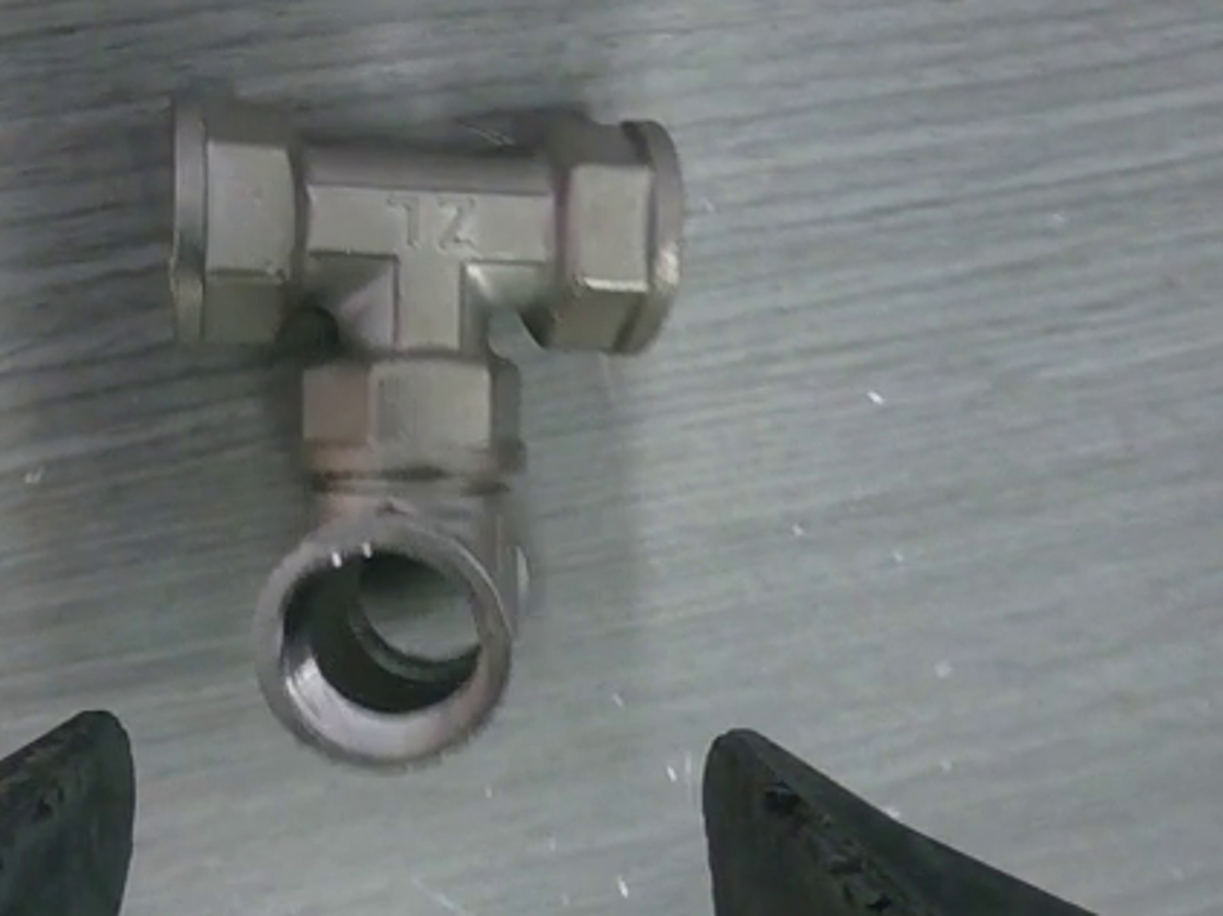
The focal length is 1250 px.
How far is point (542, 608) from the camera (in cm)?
17.6
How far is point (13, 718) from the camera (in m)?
0.166
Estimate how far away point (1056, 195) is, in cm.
16.5
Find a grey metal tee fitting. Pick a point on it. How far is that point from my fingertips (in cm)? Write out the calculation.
Where the fingertips would meet: pixel (415, 750), depth ≈ 14.9 cm
Grey metal tee fitting: pixel (406, 244), depth ≈ 12.8 cm
Forward = object depth − fingertip depth = 12.8 − 14.9 = -2.1 cm
Right of the fingertips ≈ -0.1 cm
Down from the fingertips ≈ -5.4 cm
Distance = √(forward² + right² + down²) = √((-2.1)² + (-0.1)² + (-5.4)²) = 5.8 cm
